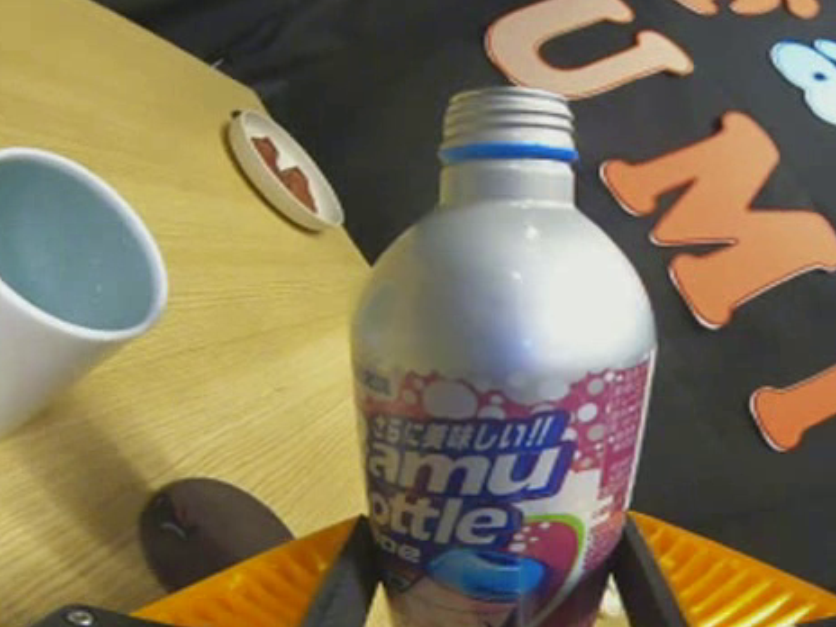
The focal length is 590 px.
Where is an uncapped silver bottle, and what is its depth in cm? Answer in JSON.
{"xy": [503, 404], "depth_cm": 10.3}
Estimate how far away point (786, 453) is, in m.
0.824
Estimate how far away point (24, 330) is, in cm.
11.1
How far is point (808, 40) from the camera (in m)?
0.807
